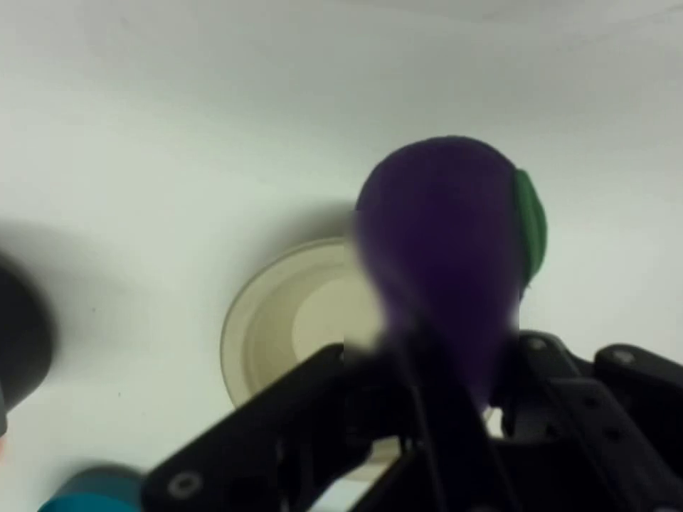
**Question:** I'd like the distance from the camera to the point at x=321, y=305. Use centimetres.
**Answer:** around 31.9cm

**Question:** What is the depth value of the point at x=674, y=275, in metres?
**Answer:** around 0.289m

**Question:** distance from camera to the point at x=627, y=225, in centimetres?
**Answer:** around 28.2cm

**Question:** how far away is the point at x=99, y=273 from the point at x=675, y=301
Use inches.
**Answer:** around 13.6in

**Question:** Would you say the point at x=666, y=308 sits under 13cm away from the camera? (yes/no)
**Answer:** no

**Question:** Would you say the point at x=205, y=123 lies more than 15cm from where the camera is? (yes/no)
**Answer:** yes

